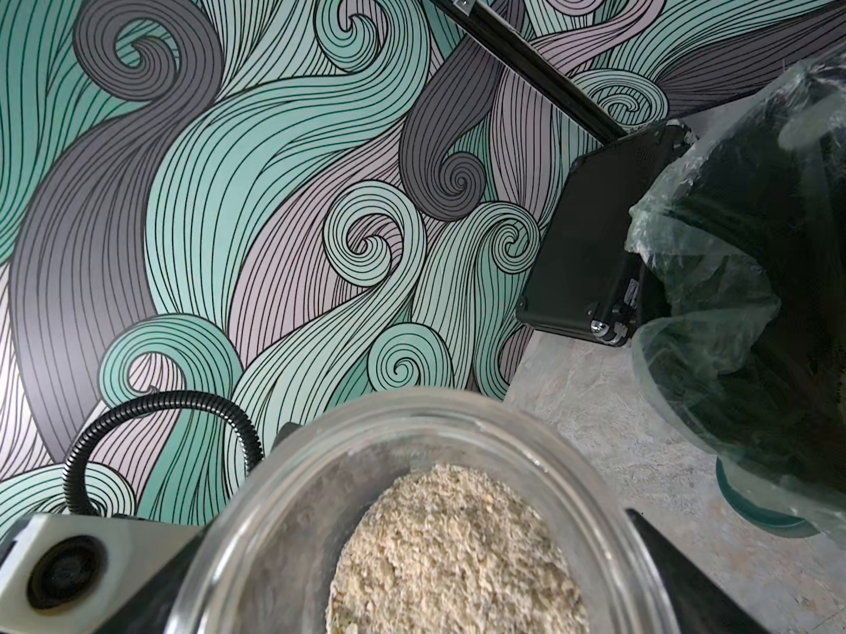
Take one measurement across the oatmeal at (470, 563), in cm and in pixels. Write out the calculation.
Real size: about 4.5 cm
Edges: (338, 563), (565, 563)
Apparent size = 565 - 338 = 227 px
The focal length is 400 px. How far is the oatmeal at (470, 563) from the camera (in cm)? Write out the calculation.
Distance from the camera = focal length * real size / apparent size = 400 * 4.5 / 227 = 7.9 cm
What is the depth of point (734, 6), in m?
0.460
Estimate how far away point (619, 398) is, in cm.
50.6
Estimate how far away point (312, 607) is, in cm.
8.2
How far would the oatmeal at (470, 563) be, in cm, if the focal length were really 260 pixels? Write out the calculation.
Distance from the camera = focal length * real size / apparent size = 260 * 4.5 / 227 = 5.2 cm
